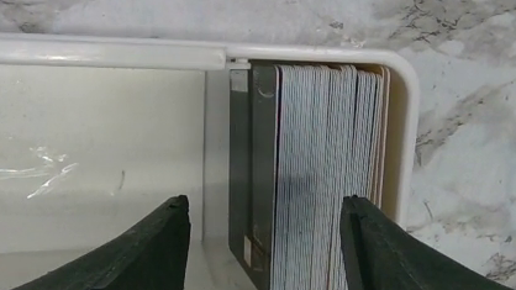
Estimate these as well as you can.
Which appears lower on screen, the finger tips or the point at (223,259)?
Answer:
The point at (223,259) is lower in the photo.
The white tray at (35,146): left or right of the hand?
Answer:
My answer: left.
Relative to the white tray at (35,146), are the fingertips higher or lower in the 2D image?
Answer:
The fingertips are lower in the 2D image.
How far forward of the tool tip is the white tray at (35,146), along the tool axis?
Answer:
4.4 cm in the pointing direction.
